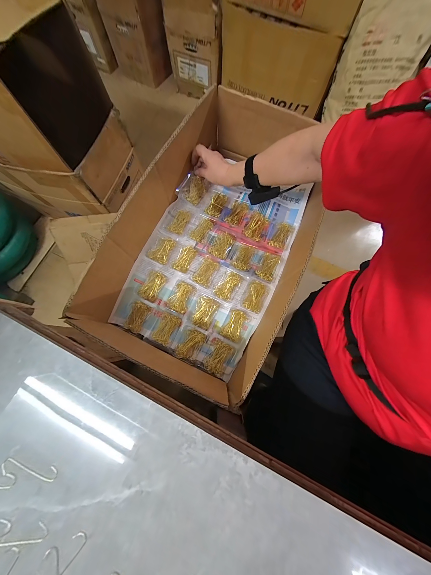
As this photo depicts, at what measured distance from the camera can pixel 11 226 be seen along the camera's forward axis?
3.231 ft

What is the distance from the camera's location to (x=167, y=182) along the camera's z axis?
0.477m

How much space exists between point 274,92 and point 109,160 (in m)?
1.296

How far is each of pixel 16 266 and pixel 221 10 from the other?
1747 millimetres

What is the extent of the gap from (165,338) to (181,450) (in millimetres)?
262

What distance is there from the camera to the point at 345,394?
13.92 inches

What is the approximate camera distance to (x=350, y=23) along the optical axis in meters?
0.869

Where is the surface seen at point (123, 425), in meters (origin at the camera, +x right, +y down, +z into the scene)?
(-0.106, 0.159, 0.229)

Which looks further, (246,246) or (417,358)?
(246,246)

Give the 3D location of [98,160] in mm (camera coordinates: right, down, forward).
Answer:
(-436, -473, 743)

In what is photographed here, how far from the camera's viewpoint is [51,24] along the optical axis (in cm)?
58.7

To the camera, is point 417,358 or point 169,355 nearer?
point 417,358

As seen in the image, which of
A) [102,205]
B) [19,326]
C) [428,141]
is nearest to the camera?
[428,141]

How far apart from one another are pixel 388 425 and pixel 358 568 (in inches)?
6.96

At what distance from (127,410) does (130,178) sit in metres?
1.031

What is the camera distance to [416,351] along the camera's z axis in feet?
0.610

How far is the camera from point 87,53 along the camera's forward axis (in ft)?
2.102

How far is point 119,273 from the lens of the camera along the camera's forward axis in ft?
1.443

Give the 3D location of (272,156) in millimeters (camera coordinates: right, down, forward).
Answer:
(106, -244, 371)

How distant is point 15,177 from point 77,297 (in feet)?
2.548

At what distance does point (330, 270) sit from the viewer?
1.098 m

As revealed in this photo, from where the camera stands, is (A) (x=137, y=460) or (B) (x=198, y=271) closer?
(A) (x=137, y=460)

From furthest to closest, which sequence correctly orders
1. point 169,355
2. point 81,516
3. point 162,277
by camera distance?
point 162,277
point 169,355
point 81,516
